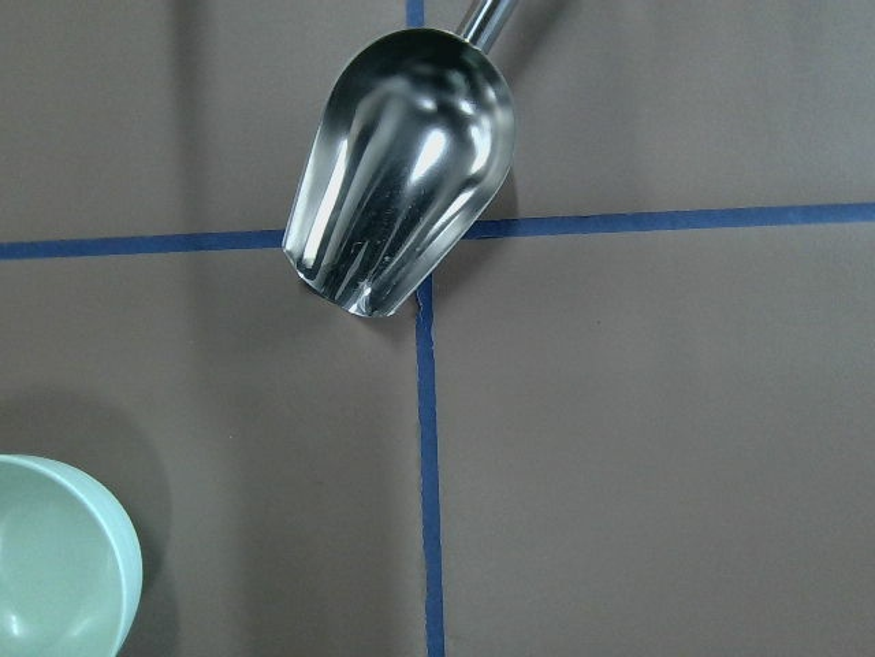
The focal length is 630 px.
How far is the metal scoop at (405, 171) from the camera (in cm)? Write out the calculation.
Real span: about 15.0 cm
Opposite edges: (358, 315), (451, 33)
Apparent span = sqrt((451 - 358)^2 + (315 - 33)^2) = 297 px
Depth = focal length * real span / apparent span = 630 * 15.0 / 297 = 31.8 cm
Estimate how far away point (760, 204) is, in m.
0.34
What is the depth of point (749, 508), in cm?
34.2
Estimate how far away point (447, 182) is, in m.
0.33
